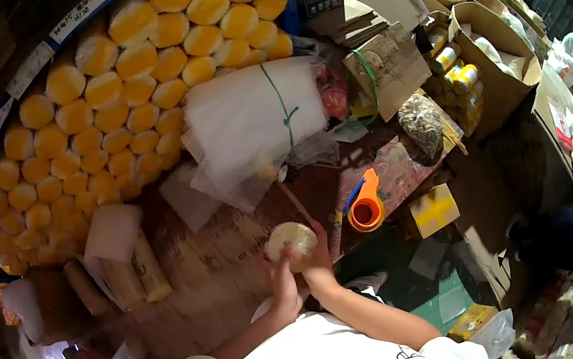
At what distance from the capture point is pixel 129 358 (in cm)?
44.7

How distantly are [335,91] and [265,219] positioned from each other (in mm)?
445

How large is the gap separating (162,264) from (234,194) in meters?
0.342

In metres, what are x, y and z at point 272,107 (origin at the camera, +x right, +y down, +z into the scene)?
(-0.036, -0.191, 0.632)

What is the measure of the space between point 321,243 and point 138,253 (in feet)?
1.764

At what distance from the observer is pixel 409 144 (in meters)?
0.713

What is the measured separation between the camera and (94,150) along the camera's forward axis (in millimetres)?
495

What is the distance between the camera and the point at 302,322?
349mm

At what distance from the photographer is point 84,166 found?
0.500m

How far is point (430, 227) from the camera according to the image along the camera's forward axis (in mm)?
1022

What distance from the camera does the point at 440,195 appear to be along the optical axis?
1.048 metres

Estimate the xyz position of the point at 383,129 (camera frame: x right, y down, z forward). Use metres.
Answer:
(0.309, -0.164, 0.735)

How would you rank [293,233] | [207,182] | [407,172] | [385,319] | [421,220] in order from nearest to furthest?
[385,319] < [293,233] < [207,182] < [407,172] < [421,220]

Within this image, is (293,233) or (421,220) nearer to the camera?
(293,233)

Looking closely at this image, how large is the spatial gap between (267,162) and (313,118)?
0.179m

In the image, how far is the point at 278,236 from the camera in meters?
0.429

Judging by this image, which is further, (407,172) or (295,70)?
(407,172)

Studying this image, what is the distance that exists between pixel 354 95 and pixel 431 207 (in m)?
0.689

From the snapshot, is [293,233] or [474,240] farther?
[474,240]

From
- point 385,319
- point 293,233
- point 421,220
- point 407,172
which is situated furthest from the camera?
point 421,220

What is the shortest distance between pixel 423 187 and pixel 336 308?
1.211 m

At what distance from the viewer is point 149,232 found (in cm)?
71.1

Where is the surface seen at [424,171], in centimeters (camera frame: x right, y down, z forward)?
(43.8, -3.4, 69.3)
